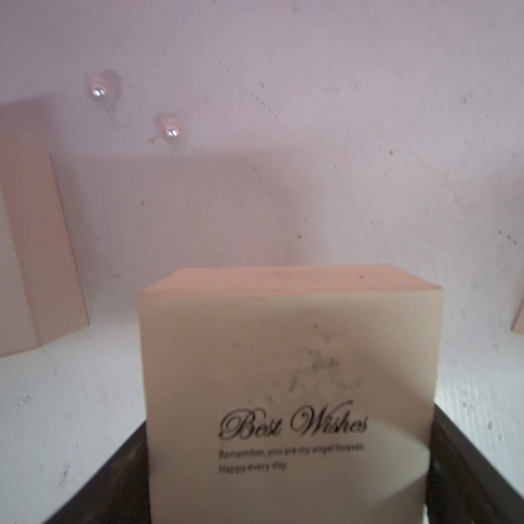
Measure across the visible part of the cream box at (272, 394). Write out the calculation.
Actual span: about 7.8 cm
Edges: (145, 394), (434, 394)
Span in the image = 434 - 145 = 289 px
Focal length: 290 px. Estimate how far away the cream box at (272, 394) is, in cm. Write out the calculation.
Distance = focal length * actual span / span in the image = 290 * 7.8 / 289 = 7.8 cm
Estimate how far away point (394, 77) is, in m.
0.17
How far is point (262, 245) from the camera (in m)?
0.17
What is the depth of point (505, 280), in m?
0.17
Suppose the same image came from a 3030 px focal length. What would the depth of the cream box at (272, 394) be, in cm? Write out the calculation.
Distance = focal length * actual span / span in the image = 3030 * 7.8 / 289 = 81.8 cm
